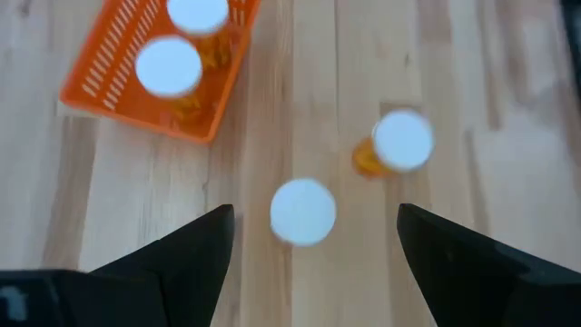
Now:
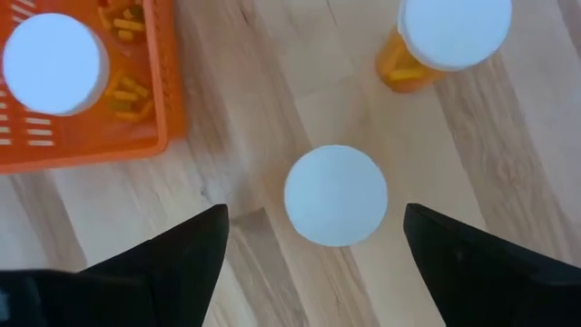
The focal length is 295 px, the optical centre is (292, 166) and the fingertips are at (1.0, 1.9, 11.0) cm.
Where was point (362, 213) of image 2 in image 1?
[318, 225]
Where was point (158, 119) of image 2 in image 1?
[213, 123]
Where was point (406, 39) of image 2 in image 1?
[374, 143]
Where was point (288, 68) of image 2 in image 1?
[297, 130]
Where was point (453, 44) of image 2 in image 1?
[398, 155]
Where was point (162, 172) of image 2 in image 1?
[181, 161]
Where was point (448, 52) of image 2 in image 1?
[393, 157]
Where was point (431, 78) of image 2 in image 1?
[383, 173]
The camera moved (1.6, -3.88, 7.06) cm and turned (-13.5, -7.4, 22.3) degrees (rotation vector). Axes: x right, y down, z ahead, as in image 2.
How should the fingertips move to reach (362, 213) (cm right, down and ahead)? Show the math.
Same point in image 1: (318, 225)
Lens distortion: small
With the camera's turn undone = (318, 225) rotated by (13.5, 7.4, -22.3) degrees = (363, 135)
Disparity in y = 135 - 213 = -78 px
Pixels from centre = 135 - 166 = -31 px
Depth = (focal length · move down - pixels from centre · move ahead) / disparity = (295 · (-3.88) - (-31) · 7.06) / (-78) = (-1144.6 - (-218.86)) / (-78) = -925.74 / (-78) = 11.9 cm
Right of the camera = (x - centre x) · depth / focal length = (362 - 292) · 11.9 / 295 = 2.8 cm
Down from the camera = (y - centre y) · depth / focal length = (213 - 166) · 11.9 / 295 = 1.9 cm
Offset = (right, down, depth) - fingertips = (2.8, 1.9, 11.9) - (1.0, 1.9, 11.0) = (1.8, 0.0, 0.9) cm
Between the fingers? maybe
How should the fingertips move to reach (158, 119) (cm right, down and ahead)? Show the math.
Same point in image 1: (213, 123)
Lens distortion: small
With the camera's turn undone = (213, 123) rotated by (13.5, 7.4, -22.3) degrees = (225, 80)
Disparity in x = 225 - 158 = 67 px
Pixels from centre = 225 - 292 = -67 px
Depth = (focal length · move right - pixels from centre · move ahead) / disparity = (295 · 1.6 - (-67) · 7.06) / 67 = (472 - (-473.02)) / 67 = 945.02 / 67 = 14.1 cm
Right of the camera = (x - centre x) · depth / focal length = (158 - 292) · 14.1 / 295 = -6.4 cm
Down from the camera = (y - centre y) · depth / focal length = (119 - 166) · 14.1 / 295 = -2.2 cm
Offset = (right, down, depth) - fingertips = (-6.4, -2.2, 14.1) - (1.0, 1.9, 11.0) = (-7.4, -4.1, 3.1) cm
Between the fingers? no
